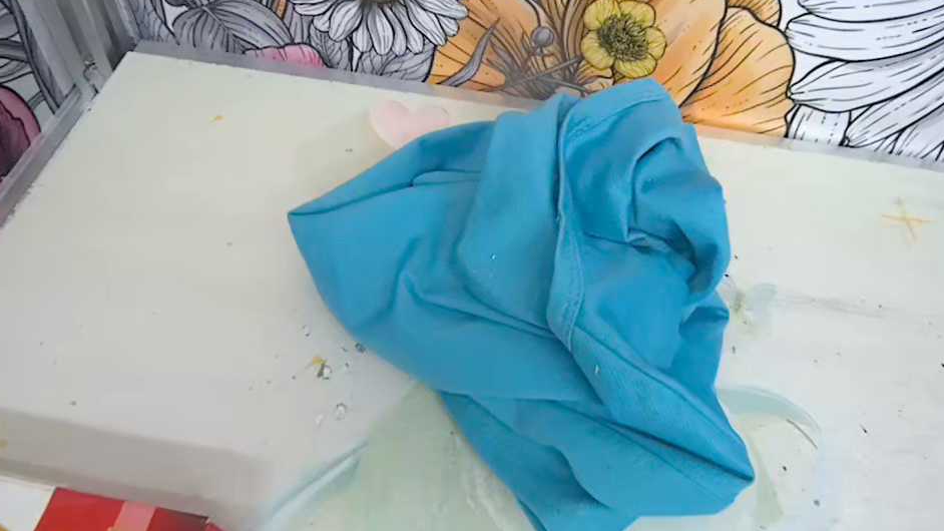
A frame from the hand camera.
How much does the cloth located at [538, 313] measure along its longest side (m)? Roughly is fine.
0.24 metres
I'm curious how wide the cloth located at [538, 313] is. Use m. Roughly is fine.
0.15 metres
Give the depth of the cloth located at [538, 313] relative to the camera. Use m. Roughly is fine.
0.30 metres
